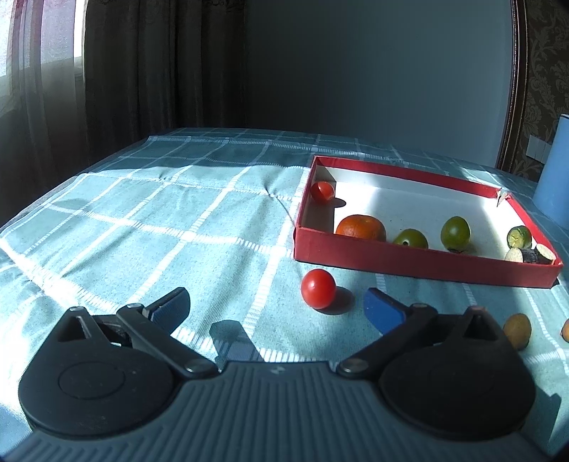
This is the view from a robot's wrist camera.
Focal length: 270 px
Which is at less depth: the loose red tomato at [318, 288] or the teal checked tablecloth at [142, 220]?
the loose red tomato
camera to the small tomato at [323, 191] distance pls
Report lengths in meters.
~0.298 metres
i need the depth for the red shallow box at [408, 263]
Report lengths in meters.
~0.200 metres
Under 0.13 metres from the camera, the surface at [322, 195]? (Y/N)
N
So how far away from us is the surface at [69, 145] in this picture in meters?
~0.597 metres
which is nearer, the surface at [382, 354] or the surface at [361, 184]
the surface at [382, 354]
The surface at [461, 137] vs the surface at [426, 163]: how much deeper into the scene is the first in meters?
~0.397 metres
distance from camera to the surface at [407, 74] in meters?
~0.891 metres
